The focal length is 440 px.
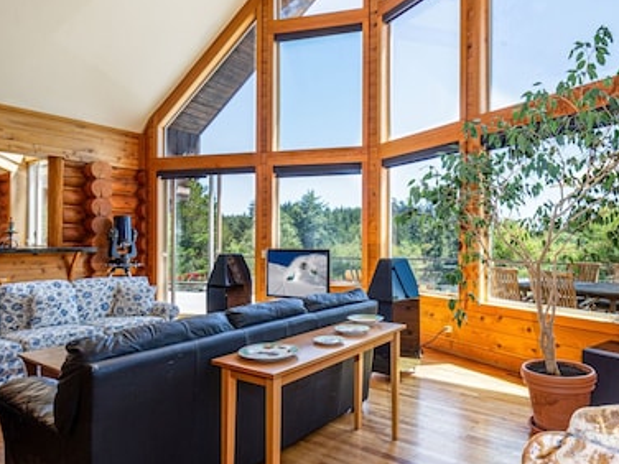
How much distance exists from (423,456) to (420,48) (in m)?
4.53

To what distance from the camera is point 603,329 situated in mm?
3245

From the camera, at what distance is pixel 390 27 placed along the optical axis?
5654mm

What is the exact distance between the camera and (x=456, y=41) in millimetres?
4750

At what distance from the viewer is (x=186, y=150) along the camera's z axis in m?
7.31

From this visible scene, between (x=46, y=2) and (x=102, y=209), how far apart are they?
2603 millimetres

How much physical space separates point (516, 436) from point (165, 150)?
21.4 ft

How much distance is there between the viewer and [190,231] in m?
7.22

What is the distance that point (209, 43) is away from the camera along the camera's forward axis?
7085mm

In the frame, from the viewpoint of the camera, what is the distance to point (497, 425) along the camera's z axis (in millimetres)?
2802

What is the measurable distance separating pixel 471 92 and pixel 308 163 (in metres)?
2.42

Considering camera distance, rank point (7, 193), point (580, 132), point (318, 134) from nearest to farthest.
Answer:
point (580, 132), point (318, 134), point (7, 193)

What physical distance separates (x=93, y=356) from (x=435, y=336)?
3.81 m

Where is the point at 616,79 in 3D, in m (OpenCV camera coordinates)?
(1.90, -0.94, 2.53)

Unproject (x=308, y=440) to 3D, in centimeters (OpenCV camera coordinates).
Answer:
(1, 132, 278)

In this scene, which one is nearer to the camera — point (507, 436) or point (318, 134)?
point (507, 436)

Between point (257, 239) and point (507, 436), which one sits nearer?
point (507, 436)

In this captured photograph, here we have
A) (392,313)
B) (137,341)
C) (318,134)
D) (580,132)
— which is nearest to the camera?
(137,341)

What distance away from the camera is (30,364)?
346 centimetres

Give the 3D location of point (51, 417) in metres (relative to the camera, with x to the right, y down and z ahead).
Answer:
(-1.03, 0.76, 1.97)

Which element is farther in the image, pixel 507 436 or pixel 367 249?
pixel 367 249

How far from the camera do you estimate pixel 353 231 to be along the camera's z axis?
5.78 meters

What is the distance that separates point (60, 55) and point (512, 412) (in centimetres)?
635
